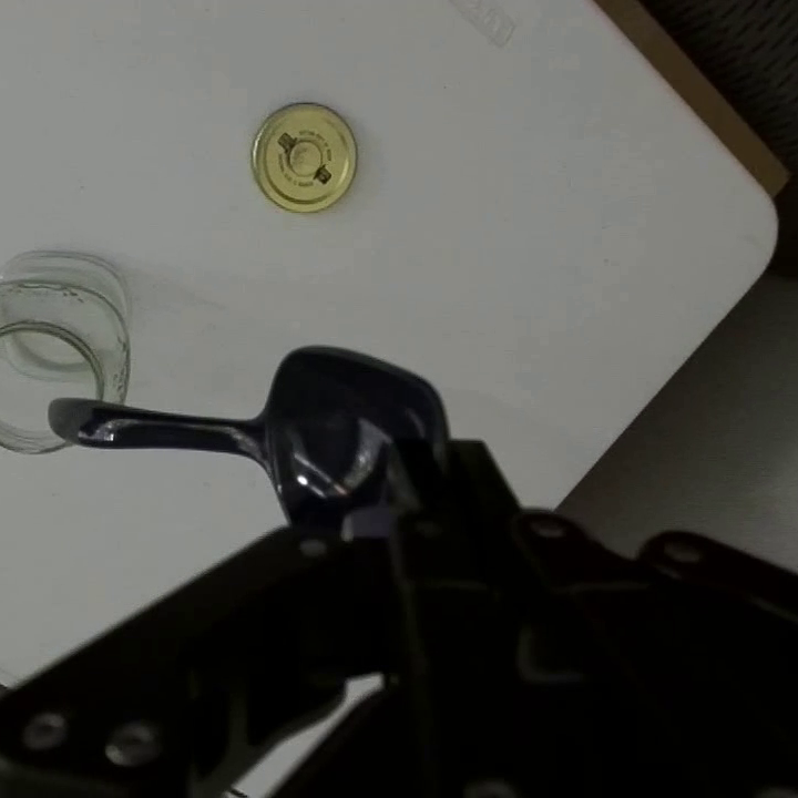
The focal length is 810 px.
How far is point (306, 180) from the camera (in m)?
0.52
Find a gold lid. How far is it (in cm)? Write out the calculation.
Location: (303, 151)
Edges: (303, 103), (303, 212)
Span in pixels = 212 - 103 = 109 px
Physical span ≈ 6.5 cm
Depth = focal length · physical span / span in pixels = 810 · 6.5 / 109 = 48.3 cm
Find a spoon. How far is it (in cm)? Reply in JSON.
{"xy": [347, 402], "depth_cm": 18.4}
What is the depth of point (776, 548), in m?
0.73
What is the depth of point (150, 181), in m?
0.51
